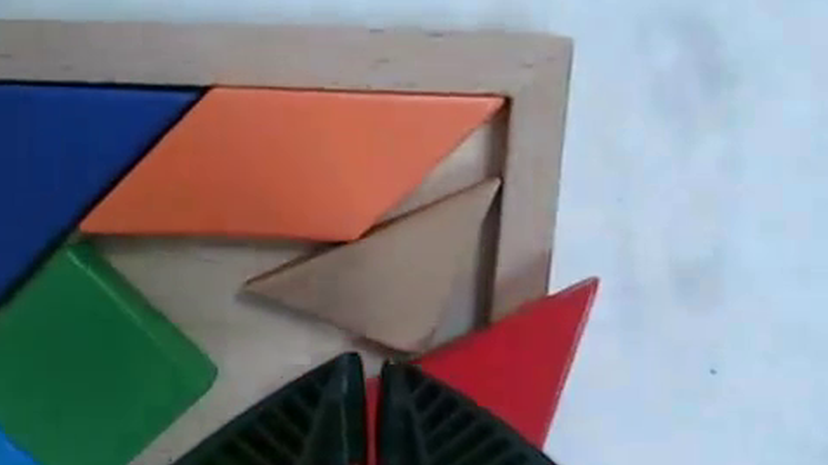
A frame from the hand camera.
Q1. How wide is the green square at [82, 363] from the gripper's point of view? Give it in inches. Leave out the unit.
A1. 1.5

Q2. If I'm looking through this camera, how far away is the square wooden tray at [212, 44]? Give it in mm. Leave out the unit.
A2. 137

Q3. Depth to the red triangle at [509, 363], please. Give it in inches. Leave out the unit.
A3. 5.7

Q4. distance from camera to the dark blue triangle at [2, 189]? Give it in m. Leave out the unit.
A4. 0.145

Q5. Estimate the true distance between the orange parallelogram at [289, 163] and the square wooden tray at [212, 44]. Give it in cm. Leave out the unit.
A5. 2.4

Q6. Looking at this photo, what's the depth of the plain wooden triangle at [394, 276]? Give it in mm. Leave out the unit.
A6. 149

